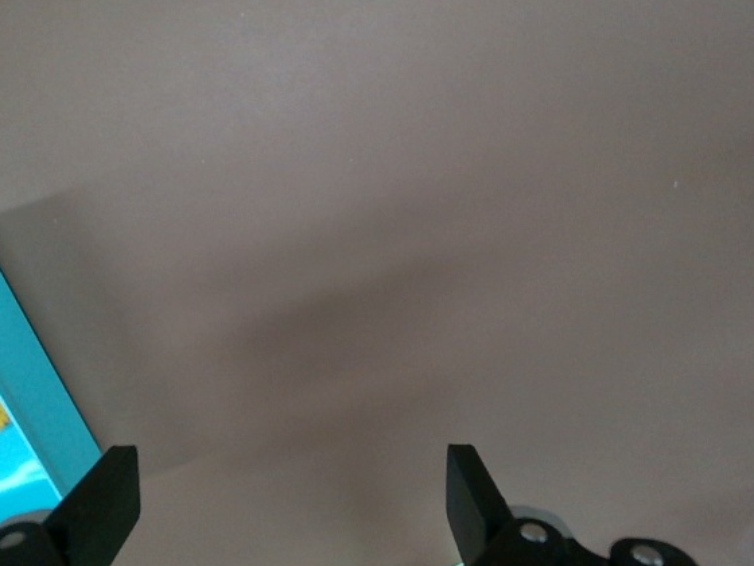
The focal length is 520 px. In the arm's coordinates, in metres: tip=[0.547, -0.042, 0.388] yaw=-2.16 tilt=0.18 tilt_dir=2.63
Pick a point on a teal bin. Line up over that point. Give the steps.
Teal bin: at (37, 453)
Going straight down, the gripper lands at: (311, 216)
Gap right in the image ≈ -0.265 m
Gap up in the image ≈ -0.203 m
Image right, in the arm's axes = (cos(yaw), sin(yaw)) = (cos(-2.16), sin(-2.16)) = (-0.556, -0.831)
Image up, in the arm's axes = (-sin(yaw), cos(yaw)) = (0.831, -0.556)
Move = gap right · image right + gap up · image up = -0.265 · (-0.556, -0.831) + (-0.203) · (0.831, -0.556) = (-0.021, 0.333) m
Goal = tip + move = (0.547, -0.042) + (-0.021, 0.333) = (0.526, 0.291) m
Distance to move = √((-0.021)² + 0.333²) = 0.334 m
Lined up to begin with (within 0.02 m)? 0.334 ≥ 0.02, so no
